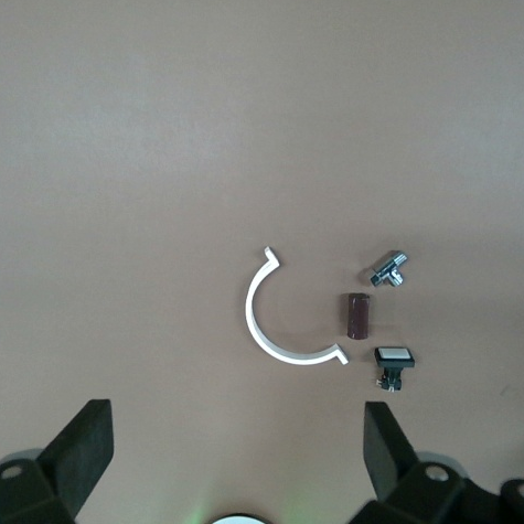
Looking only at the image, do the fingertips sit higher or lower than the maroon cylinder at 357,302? Lower.
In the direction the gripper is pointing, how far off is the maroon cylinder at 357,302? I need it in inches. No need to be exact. 17in.
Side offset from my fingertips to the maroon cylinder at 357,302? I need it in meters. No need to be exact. Right by 0.14m.
